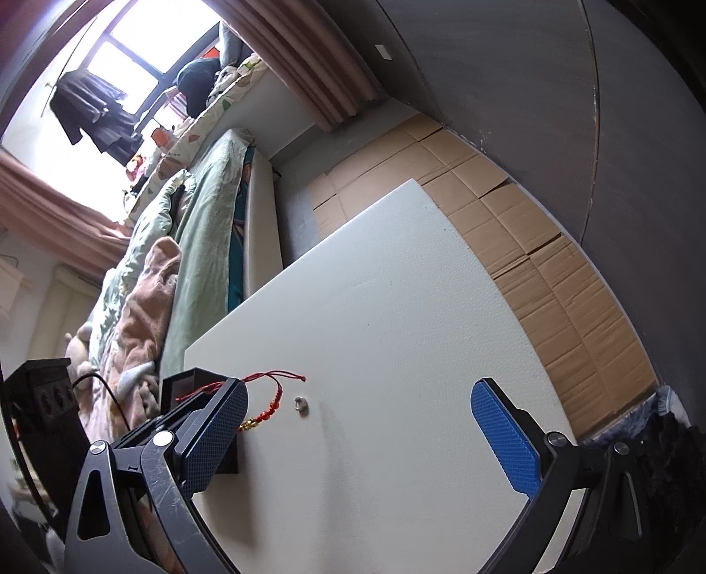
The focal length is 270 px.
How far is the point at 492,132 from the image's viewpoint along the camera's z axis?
0.61 m

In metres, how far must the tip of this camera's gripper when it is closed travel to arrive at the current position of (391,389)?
0.07

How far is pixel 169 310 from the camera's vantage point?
497 mm

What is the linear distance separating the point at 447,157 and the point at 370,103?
0.86 metres

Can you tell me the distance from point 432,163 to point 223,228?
753 mm

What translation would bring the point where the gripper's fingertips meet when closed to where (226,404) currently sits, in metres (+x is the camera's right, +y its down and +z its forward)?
(-0.051, 0.001, -0.040)

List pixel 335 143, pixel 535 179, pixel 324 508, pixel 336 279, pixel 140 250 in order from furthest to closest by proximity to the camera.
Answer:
pixel 335 143 > pixel 140 250 > pixel 535 179 > pixel 336 279 > pixel 324 508

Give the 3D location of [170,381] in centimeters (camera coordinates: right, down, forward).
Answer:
(-25.0, 10.4, 29.2)

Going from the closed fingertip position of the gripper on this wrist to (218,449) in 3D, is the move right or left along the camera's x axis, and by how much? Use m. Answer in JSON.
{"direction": "left", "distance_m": 0.051}

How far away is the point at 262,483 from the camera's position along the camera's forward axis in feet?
0.72

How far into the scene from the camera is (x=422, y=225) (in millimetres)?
232

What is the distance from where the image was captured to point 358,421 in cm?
19.8

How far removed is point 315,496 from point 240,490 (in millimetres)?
111

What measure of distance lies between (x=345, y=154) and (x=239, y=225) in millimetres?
701

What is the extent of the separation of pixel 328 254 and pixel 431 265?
0.12 m

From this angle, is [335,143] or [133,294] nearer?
[133,294]

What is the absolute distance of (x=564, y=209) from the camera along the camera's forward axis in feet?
1.63

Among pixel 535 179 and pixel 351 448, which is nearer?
pixel 351 448

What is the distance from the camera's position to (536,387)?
137mm

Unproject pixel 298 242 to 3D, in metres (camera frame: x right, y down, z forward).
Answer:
(-0.247, -0.258, 1.109)

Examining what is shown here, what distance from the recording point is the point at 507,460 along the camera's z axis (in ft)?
0.23

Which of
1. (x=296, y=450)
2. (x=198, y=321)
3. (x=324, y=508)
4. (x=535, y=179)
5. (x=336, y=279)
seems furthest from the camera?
(x=535, y=179)

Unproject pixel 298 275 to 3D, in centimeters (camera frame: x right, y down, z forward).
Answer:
(-6.6, -3.3, 30.3)

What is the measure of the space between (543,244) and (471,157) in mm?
435

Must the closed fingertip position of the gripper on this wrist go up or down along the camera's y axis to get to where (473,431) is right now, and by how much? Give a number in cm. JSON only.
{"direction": "down", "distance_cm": 4.5}

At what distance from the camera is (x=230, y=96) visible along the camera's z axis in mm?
1076

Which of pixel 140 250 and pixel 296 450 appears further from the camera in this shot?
pixel 140 250
